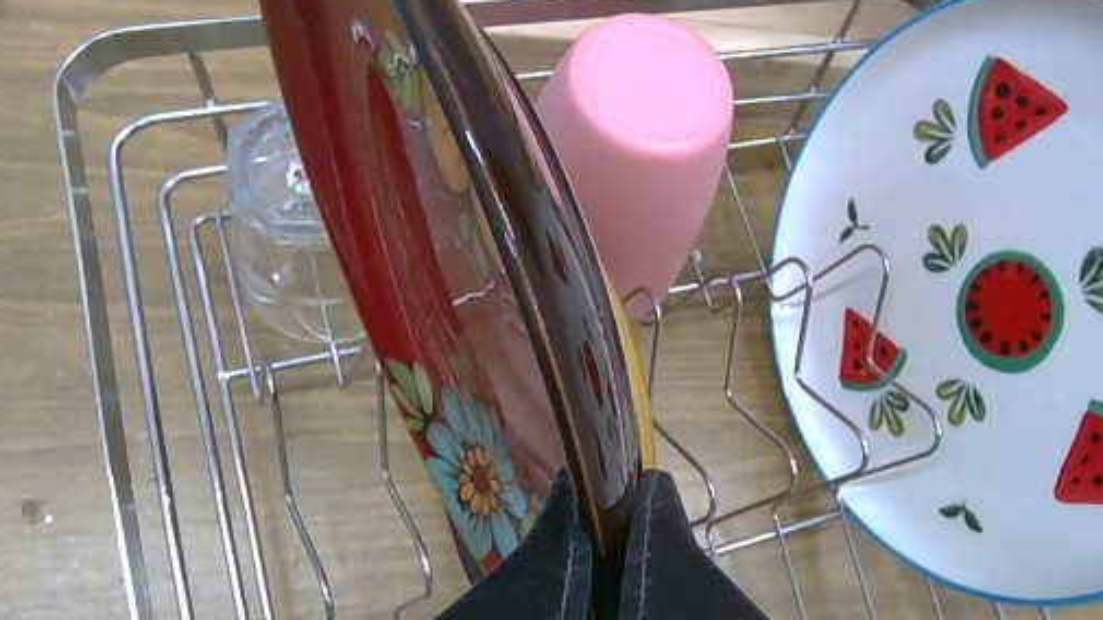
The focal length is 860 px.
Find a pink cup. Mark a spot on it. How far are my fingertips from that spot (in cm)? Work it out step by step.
Where the fingertips would meet: pixel (621, 493), depth ~ 14.9 cm
Pink cup: pixel (634, 108), depth ~ 25.4 cm
Forward = object depth - fingertip depth = 25.4 - 14.9 = 10.5 cm
Right of the fingertips ~ -0.1 cm
Down from the fingertips ~ -10.0 cm
Straight-line distance = sqrt(forward**2 + right**2 + down**2) = sqrt(10.5**2 + (-0.1)**2 + (-10.0)**2) = 14.5 cm
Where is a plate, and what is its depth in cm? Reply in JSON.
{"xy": [1084, 199], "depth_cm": 26.8}
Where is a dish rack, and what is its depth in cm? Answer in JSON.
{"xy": [269, 516], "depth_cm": 32.3}
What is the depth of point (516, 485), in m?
0.19
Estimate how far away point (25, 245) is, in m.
0.33
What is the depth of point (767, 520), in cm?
37.3
